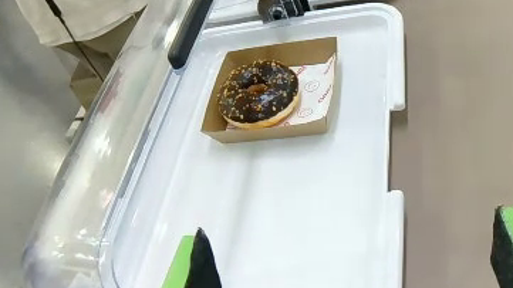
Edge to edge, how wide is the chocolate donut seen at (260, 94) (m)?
approximately 0.091 m
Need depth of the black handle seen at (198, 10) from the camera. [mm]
approximately 400 mm
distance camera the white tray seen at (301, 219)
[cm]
approximately 46.2 cm
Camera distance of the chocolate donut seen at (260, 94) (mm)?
approximately 561 mm
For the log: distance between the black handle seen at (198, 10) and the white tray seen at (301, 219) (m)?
approximately 0.210 m
